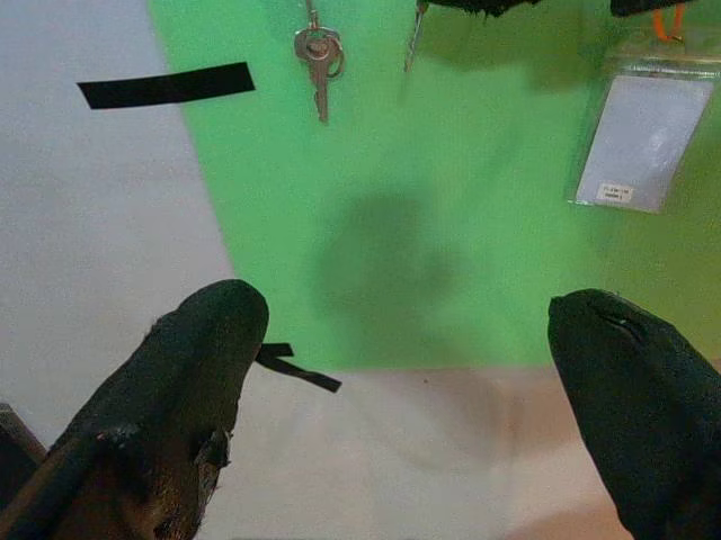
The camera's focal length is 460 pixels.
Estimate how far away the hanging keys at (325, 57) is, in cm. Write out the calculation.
Physical size ≈ 2.2 cm
Edge pixels: (305, 65), (342, 52)
Size in the image = sqrt((342 - 305)^2 + (65 - 52)^2) = 39 px
Distance from the camera = focal length * physical size / size in the image = 460 * 2.2 / 39 = 25.9 cm
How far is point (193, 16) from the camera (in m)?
0.25
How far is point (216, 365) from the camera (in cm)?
7.6
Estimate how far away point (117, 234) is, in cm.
33.5
